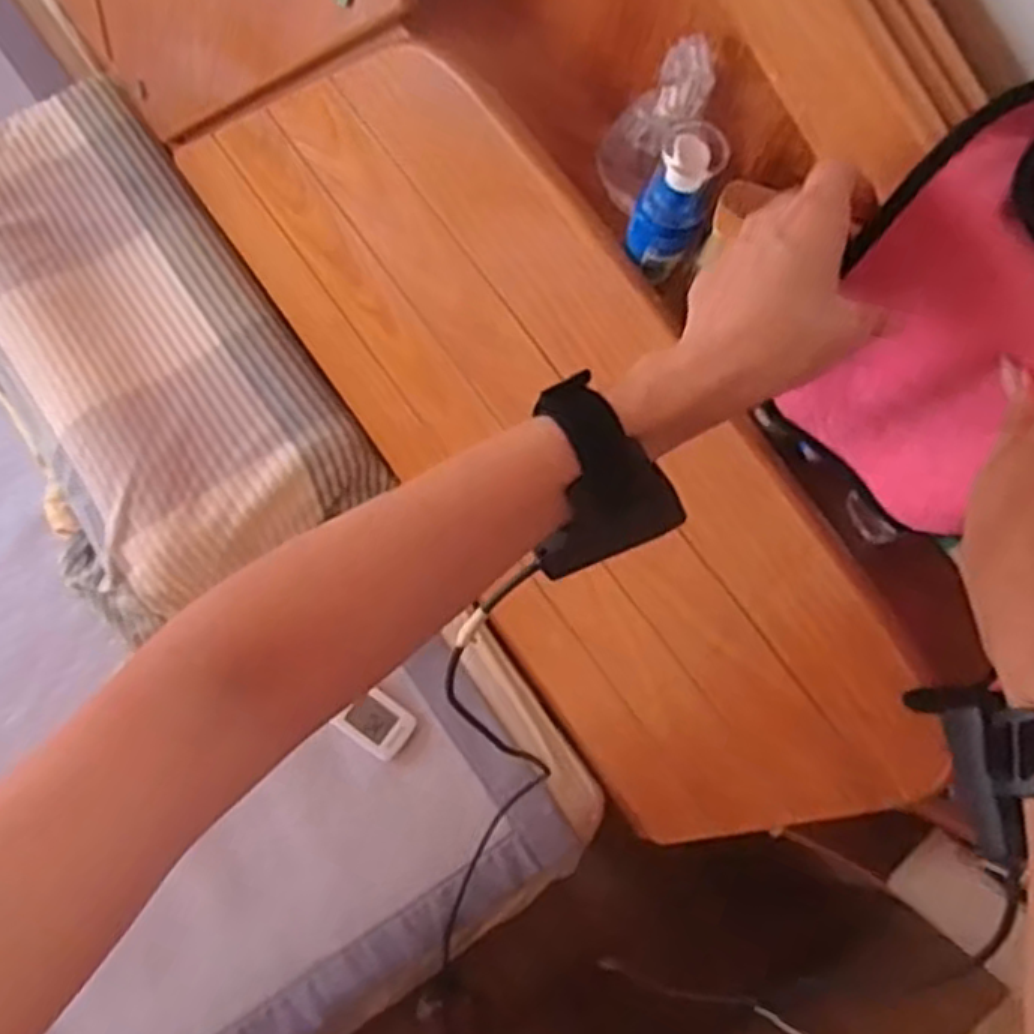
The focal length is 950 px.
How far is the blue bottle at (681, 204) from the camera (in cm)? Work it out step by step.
Edges: (717, 131), (640, 272)
Physical size ≈ 9.7 cm
Apparent size = sqrt((717 - 640)^2 + (272 - 131)^2) = 161 px
Distance = focal length * physical size / apparent size = 950 * 9.7 / 161 = 57.2 cm
